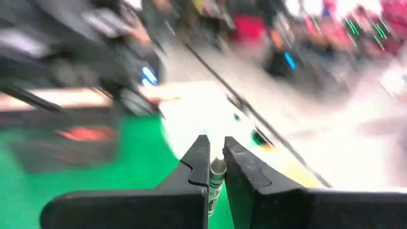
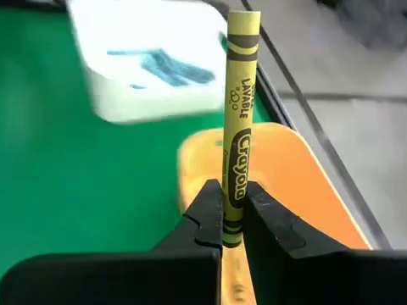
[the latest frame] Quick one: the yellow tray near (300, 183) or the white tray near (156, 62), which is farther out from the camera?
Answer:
white tray
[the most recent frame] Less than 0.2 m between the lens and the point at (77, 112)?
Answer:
nope
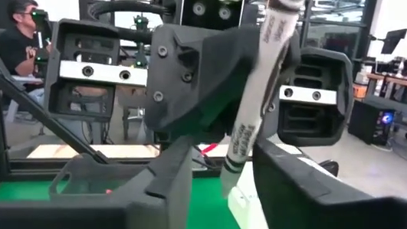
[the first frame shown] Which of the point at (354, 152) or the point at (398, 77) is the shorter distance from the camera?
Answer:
point at (354, 152)
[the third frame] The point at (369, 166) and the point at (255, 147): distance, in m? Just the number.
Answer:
2.89
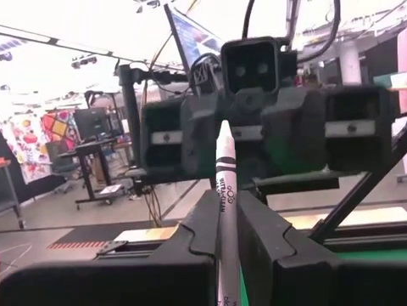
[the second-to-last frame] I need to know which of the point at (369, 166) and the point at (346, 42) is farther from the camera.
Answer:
point at (346, 42)
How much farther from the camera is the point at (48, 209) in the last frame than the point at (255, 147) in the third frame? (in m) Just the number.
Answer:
4.31
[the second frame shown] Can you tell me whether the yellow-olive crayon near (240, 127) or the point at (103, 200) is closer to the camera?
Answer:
yellow-olive crayon near (240, 127)
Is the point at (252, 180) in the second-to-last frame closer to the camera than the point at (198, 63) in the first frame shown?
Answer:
yep
